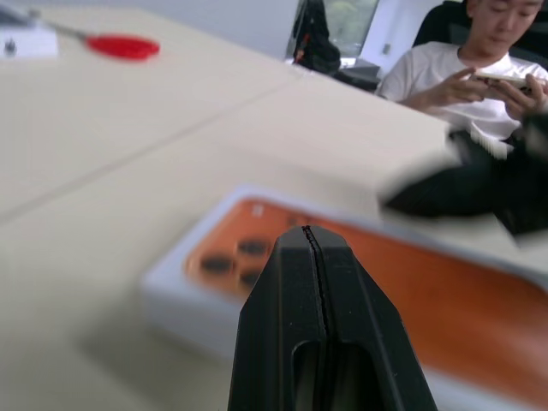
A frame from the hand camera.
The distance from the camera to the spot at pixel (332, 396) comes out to 6.2 centimeters.
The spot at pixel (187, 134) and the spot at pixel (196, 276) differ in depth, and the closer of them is the spot at pixel (196, 276).
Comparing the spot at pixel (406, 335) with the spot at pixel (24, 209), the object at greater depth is the spot at pixel (24, 209).
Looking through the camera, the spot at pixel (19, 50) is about 34.1 centimeters away.
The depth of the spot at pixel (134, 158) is 24.9 centimeters.
